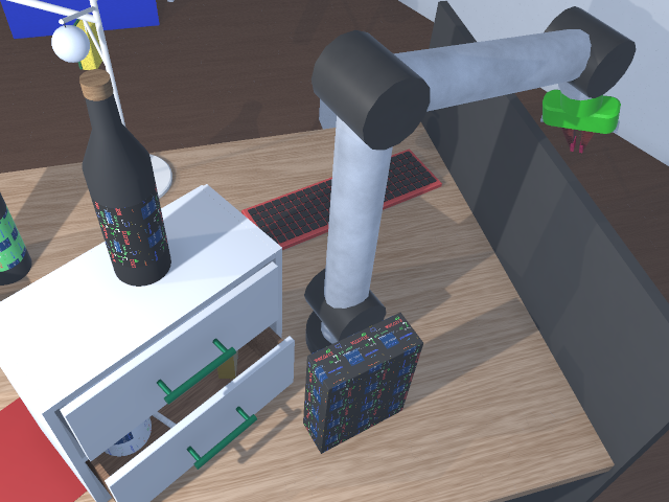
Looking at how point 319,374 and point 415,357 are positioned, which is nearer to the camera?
point 319,374

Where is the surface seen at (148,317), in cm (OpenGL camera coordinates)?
(-23.7, -8.5, -83.5)

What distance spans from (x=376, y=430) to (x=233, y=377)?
259 mm

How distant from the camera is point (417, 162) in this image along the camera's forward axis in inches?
59.07

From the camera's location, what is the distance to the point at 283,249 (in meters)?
1.327

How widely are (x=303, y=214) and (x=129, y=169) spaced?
2.203 ft

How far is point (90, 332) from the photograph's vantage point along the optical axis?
815 mm

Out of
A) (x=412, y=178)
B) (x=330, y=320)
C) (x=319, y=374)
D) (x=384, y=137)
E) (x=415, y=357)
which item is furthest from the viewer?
(x=412, y=178)

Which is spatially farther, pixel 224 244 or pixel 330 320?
pixel 330 320

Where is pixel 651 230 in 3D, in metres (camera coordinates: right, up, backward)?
(1.261, 0.081, -2.593)

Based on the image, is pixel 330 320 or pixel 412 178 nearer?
pixel 330 320

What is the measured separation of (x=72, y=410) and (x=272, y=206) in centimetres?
70.2

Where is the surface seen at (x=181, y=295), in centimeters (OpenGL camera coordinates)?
(-20.2, -5.9, -86.0)

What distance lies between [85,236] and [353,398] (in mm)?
686

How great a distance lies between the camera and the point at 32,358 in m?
0.787

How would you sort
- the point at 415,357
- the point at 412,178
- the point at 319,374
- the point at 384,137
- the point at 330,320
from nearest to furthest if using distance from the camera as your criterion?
the point at 384,137 < the point at 319,374 < the point at 415,357 < the point at 330,320 < the point at 412,178

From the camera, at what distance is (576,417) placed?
3.713 feet

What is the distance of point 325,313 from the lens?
42.74 inches

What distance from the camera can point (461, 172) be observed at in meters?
1.449

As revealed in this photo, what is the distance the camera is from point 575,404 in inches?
45.21

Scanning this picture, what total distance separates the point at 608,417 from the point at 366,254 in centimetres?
49.7

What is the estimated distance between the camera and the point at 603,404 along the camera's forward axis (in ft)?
3.547

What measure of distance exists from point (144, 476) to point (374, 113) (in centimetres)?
59.5
